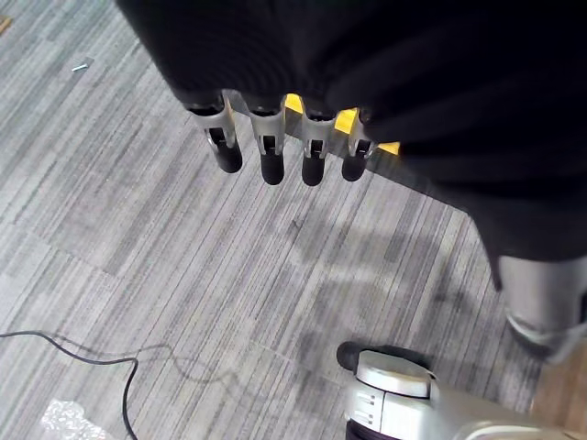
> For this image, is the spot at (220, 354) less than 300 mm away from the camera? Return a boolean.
False
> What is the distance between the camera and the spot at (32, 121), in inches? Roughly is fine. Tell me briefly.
The distance between the lens and the spot at (32, 121) is 27 in.
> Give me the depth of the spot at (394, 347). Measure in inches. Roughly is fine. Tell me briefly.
From the lens, the spot at (394, 347) is about 23 in away.
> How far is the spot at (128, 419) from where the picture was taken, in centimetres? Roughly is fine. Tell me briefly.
Measured from the camera, the spot at (128, 419) is 57 cm away.
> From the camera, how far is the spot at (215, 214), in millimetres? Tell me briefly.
Along the camera's viewing axis, the spot at (215, 214) is 651 mm out.
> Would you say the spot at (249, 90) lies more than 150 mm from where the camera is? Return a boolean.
False
